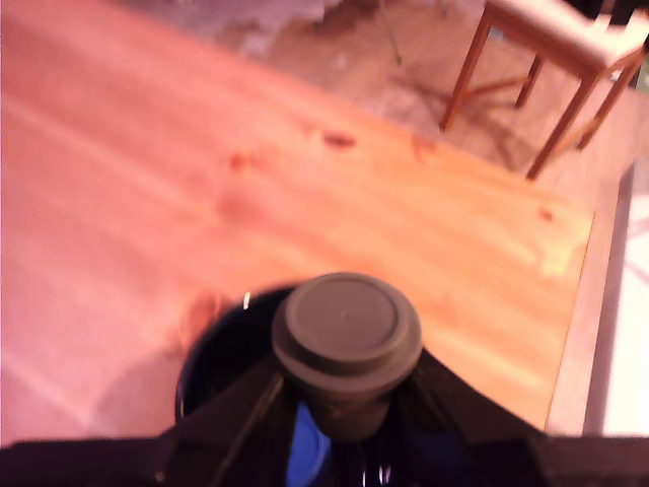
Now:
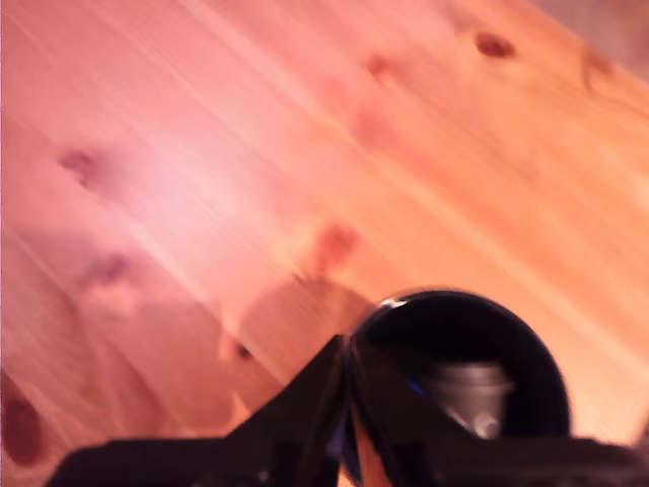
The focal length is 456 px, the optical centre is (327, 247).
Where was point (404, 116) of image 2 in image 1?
[266, 196]
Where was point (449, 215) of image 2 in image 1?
[319, 272]
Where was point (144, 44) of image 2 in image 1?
out of view
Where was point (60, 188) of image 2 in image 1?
out of view
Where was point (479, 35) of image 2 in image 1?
[324, 133]
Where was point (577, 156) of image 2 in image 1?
[422, 212]
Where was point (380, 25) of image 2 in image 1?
[237, 131]
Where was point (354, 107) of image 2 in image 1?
[218, 194]
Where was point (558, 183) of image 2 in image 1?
[411, 234]
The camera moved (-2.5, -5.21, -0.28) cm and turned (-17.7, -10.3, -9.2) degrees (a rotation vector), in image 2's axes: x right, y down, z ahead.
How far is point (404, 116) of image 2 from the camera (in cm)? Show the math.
Same point in image 1: (266, 196)
Lens distortion: small
Corrected for the turn = (266, 196) rotated by (17.7, 10.3, 9.2) degrees = (369, 41)
Parallax in y = 41 - 116 = -75 px
Pixels from centre = 41 - 247 = -206 px
Depth = (focal length × move down - pixels from centre × move ahead) / parallax = (456 × (-5.21) - (-206) × (-0.28)) / (-75) = (-2375.76 - 57.68) / (-75) = -2433.44 / (-75) = 32.4 cm
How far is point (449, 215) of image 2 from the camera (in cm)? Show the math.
Same point in image 1: (319, 272)
Lens distortion: small
Corrected for the turn = (319, 272) rotated by (17.7, 10.3, 9.2) degrees = (411, 133)
Parallax in y = 133 - 215 = -82 px
Pixels from centre = 133 - 247 = -114 px
Depth = (focal length × move down - pixels from centre × move ahead) / parallax = (456 × (-5.21) - (-114) × (-0.28)) / (-82) = (-2375.76 - 31.92) / (-82) = -2407.68 / (-82) = 29.4 cm
